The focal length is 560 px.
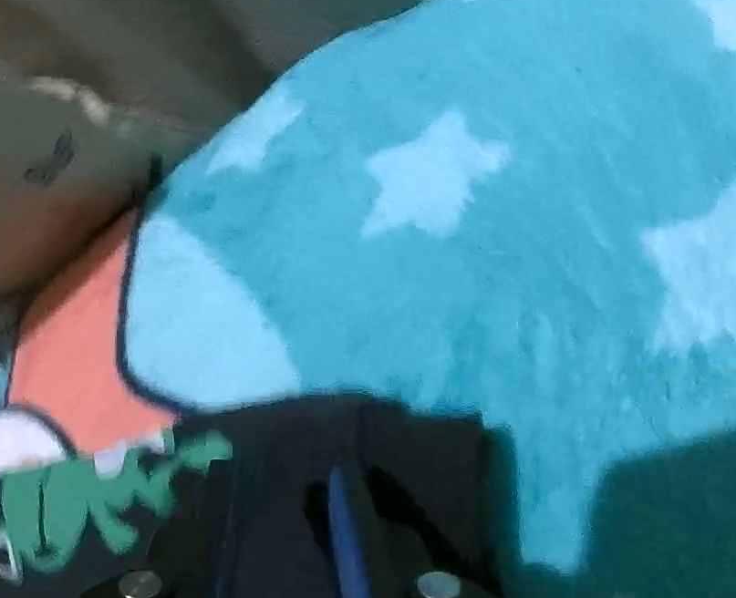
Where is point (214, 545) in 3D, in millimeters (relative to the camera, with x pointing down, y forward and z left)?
(42, 87, 25)

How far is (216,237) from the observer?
0.824 ft

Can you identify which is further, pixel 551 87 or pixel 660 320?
pixel 551 87

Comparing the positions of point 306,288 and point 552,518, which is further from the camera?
point 306,288

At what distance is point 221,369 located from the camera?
0.716ft

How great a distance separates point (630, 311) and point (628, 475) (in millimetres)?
44

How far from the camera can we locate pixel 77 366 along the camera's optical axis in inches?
10.78

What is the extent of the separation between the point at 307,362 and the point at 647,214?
125 mm

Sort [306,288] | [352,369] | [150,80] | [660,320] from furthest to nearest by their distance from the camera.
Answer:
[150,80], [306,288], [352,369], [660,320]

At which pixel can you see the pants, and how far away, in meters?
(276, 578), 0.144 meters

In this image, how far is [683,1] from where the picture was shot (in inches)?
6.81

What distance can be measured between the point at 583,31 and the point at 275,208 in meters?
0.150

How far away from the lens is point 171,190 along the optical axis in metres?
0.289

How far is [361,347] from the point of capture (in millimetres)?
187

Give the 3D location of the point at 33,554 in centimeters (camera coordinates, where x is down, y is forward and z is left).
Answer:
(12.1, 20.9, 15.4)

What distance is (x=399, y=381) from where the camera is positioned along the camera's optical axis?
0.573 feet

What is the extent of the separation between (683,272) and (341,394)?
0.109m

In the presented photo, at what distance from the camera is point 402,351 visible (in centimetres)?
17.8
